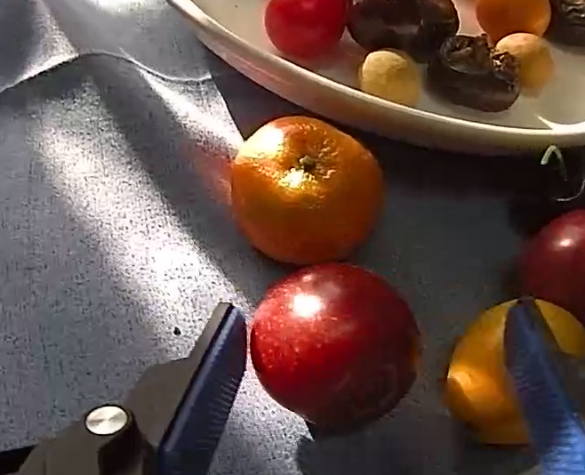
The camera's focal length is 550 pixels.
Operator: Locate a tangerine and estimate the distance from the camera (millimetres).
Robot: <306, 189>, 141 mm
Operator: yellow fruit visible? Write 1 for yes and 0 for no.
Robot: 1
